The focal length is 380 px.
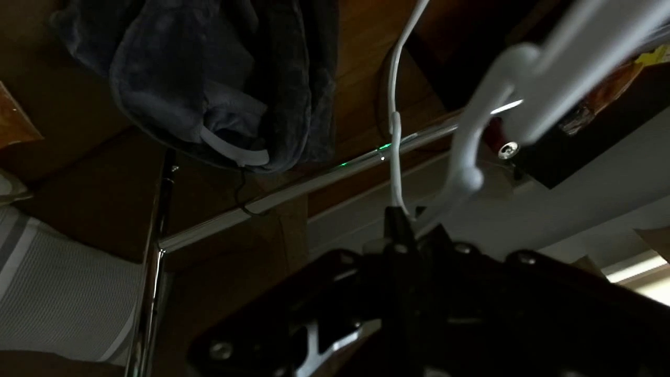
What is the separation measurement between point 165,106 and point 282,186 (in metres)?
0.17

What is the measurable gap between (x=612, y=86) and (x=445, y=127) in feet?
2.18

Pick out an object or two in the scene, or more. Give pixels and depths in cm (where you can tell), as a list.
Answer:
- rail (325, 178): 45.1 cm
- hanger (576, 73)

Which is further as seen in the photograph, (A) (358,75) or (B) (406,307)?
(A) (358,75)

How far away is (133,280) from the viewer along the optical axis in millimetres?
1160

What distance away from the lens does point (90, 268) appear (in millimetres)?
1046

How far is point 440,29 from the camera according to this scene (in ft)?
4.19

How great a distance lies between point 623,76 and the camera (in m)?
0.84

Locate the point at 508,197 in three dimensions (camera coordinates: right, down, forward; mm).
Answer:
(634, 29, 1427)

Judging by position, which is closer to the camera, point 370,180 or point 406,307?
point 406,307

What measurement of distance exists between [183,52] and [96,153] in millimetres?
513

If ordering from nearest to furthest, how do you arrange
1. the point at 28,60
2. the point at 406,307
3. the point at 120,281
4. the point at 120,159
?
the point at 406,307 → the point at 28,60 → the point at 120,159 → the point at 120,281

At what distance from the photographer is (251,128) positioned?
0.58 metres

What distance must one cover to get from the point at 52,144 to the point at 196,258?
1.792 ft

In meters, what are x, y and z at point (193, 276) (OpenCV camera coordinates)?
(-0.474, 0.284, 1.265)

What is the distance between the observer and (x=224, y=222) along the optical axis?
0.47 m

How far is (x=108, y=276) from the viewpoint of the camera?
3.553ft

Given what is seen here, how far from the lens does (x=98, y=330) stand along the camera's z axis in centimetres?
105.2
